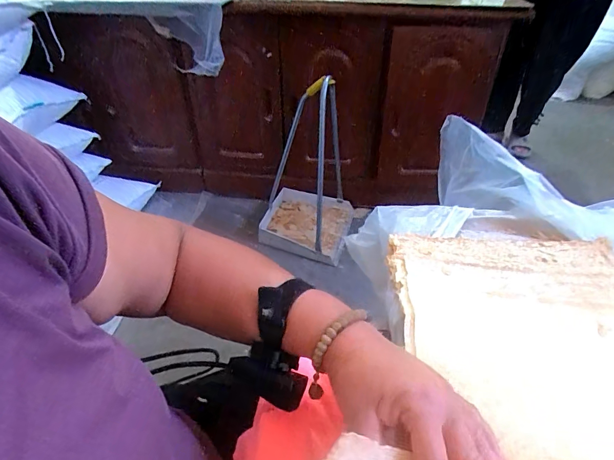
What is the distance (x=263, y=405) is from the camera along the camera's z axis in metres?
0.372

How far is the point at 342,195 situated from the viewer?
1431 millimetres

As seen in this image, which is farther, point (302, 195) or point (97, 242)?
point (302, 195)

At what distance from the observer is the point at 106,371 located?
0.696ft

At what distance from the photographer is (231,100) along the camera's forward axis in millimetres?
1233

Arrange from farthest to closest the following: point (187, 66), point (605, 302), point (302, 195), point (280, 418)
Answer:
1. point (302, 195)
2. point (187, 66)
3. point (605, 302)
4. point (280, 418)

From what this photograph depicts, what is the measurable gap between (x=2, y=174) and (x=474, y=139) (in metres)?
0.697

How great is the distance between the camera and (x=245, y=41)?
1060mm

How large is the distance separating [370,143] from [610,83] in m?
1.859

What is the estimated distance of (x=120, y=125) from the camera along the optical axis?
1228mm

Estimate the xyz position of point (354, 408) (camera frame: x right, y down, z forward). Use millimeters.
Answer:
(35, 133, 280)

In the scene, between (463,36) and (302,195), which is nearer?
(463,36)

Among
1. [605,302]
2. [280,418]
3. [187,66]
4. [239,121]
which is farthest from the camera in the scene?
[239,121]

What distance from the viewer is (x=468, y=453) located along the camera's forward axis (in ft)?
0.843

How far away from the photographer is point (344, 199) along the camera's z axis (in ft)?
4.699

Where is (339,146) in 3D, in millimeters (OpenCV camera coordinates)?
(103, -270, 1206)

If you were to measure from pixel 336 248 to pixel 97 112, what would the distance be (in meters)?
0.870

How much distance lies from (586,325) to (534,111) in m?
1.540

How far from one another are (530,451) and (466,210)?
36.5cm

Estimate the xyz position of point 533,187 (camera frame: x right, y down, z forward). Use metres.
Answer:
(0.335, -0.063, 0.553)

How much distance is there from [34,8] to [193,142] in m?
0.532

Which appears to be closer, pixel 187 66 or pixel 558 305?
pixel 558 305

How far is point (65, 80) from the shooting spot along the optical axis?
106.8 cm
